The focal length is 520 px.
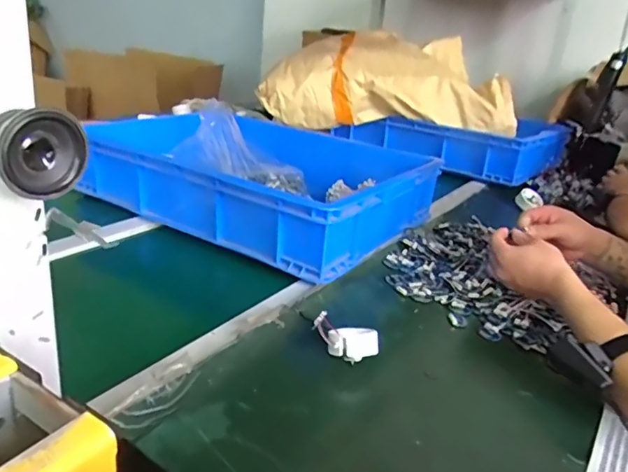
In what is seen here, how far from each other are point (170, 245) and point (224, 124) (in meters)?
0.294

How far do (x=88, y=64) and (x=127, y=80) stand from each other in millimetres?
217

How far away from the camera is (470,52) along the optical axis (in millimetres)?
2486

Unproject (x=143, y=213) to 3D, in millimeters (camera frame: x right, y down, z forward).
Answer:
(-296, -39, 892)

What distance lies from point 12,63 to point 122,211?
0.687 meters

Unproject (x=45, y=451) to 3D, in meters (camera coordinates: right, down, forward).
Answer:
(-0.128, 0.103, 0.246)

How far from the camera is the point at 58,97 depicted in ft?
7.953

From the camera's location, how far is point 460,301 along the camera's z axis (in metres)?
0.728

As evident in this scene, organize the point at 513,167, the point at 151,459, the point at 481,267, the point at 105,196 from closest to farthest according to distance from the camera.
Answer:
the point at 151,459 → the point at 481,267 → the point at 105,196 → the point at 513,167

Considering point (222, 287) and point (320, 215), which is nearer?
point (320, 215)

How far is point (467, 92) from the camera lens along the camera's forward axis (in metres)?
1.374

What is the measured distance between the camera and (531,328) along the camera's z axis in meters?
0.674

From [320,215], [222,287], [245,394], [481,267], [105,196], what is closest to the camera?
[245,394]

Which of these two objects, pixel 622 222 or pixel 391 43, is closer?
pixel 622 222

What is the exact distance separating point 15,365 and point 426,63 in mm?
1252

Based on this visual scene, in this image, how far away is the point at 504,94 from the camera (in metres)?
1.364

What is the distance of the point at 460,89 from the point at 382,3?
0.949 metres

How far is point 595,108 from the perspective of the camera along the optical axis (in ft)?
5.979

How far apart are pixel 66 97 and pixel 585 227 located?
2400 mm

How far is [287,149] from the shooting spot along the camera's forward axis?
3.945 ft

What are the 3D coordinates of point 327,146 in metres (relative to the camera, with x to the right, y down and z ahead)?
(0.031, -0.202, 1.169)

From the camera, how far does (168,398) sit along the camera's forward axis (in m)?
0.486

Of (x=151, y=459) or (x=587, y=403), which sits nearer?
(x=151, y=459)
